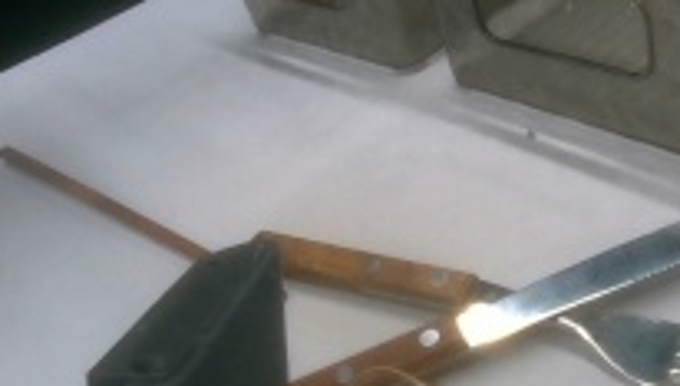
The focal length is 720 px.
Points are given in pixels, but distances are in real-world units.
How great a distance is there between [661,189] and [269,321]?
0.633 feet

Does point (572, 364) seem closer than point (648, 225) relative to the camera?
Yes

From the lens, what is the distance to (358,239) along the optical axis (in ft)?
0.91

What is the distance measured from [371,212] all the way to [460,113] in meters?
0.07

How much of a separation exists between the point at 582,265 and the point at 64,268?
0.23 metres

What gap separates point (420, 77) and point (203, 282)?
28.3 centimetres

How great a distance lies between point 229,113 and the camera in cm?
39.7

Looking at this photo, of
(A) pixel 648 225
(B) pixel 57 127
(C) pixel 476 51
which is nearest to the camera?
(A) pixel 648 225

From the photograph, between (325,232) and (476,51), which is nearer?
(325,232)

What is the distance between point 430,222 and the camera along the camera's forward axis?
271 millimetres

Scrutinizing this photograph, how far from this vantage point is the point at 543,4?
0.28 m

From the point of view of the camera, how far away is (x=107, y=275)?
316mm

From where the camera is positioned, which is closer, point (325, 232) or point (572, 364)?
point (572, 364)

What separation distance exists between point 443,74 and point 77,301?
19.4 cm

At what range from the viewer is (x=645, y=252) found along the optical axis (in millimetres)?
208

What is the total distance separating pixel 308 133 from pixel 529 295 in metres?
0.17

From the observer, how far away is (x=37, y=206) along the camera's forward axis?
38.5 centimetres

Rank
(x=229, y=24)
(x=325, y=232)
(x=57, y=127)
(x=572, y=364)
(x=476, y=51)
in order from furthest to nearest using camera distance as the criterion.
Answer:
(x=229, y=24), (x=57, y=127), (x=476, y=51), (x=325, y=232), (x=572, y=364)

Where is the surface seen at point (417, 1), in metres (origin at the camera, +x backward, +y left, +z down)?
(-0.350, -0.039, -0.092)

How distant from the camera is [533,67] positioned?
0.947ft

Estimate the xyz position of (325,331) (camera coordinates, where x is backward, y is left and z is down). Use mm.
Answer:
(-246, 4, 48)

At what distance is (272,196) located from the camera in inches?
12.65

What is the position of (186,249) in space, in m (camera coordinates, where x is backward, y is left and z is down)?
(-0.310, 0.062, 0.024)
